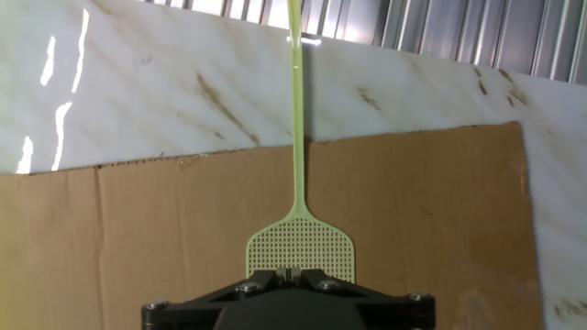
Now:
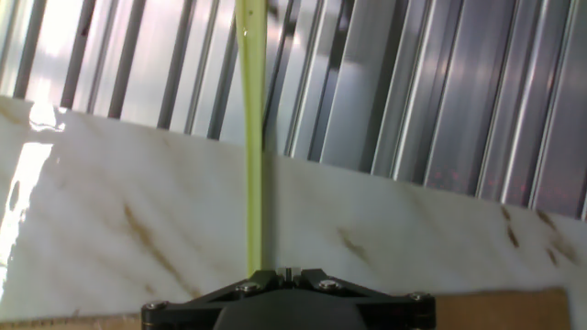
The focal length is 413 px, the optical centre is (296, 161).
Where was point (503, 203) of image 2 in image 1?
[475, 65]
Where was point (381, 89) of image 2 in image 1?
out of view
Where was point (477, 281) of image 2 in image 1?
[458, 120]
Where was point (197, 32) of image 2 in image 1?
out of view
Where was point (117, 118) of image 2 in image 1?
[189, 9]
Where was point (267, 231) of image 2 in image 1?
[305, 90]
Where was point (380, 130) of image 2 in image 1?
[387, 13]
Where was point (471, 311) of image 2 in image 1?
[454, 140]
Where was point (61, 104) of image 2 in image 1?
[146, 1]
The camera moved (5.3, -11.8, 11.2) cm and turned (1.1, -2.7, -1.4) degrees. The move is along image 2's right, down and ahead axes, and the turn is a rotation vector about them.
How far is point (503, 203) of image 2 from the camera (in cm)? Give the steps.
Match in image 1: (475, 65)
Lens distortion: small
Without the rotation = (475, 65) rotated by (-1.1, 2.7, 1.4) degrees = (500, 76)
Parallax in y = 76 - 203 = -127 px
Pixels from centre = 76 - 161 = -85 px
Depth = (focal length · move down - pixels from centre · move ahead) / parallax = (413 · (-11.8) - (-85) · 11.2) / (-127) = (-4873.4 - (-952)) / (-127) = -3921.4 / (-127) = 30.9 cm
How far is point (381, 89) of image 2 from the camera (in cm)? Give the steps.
Match in image 1: out of view, so can't triangulate
Depth ≈ 31.5 cm
